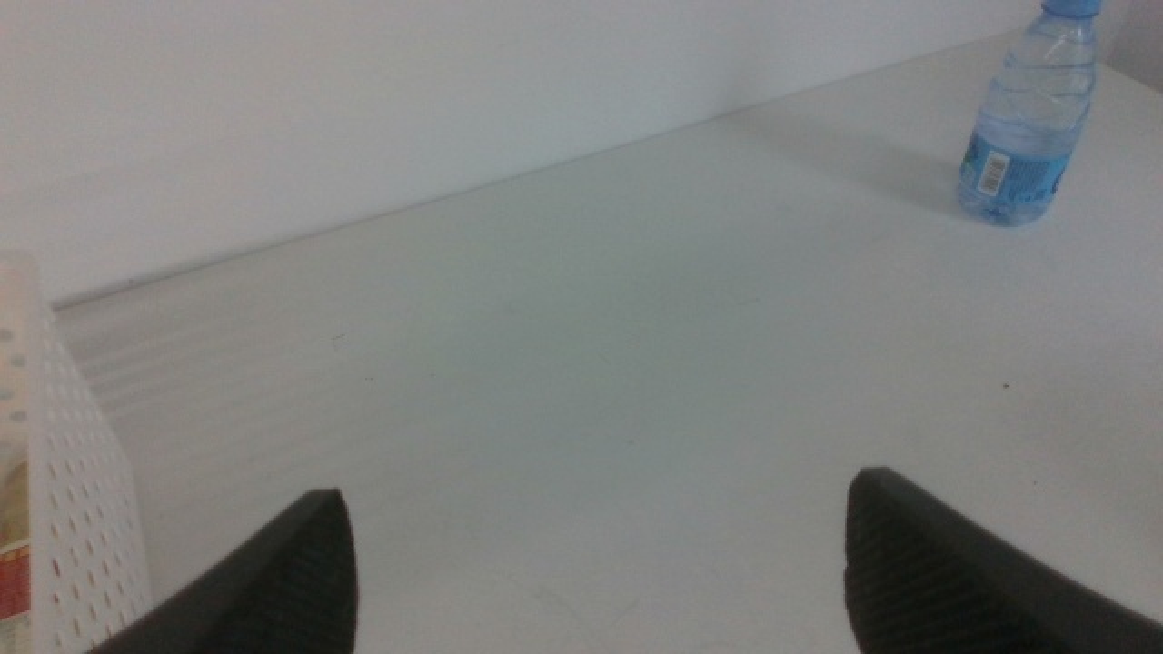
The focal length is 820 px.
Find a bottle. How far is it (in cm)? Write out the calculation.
Pixel: (1031, 117)
Endpoints: (990, 87), (1083, 127)
Span in the image = √((1083 - 990)² + (127 - 87)²) = 101 px
Real span ≈ 6.2 cm
Depth = focal length · real span / span in the image = 820 · 6.2 / 101 = 50.3 cm
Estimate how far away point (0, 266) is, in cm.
37.2
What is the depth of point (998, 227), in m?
0.597
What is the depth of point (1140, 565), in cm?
39.5
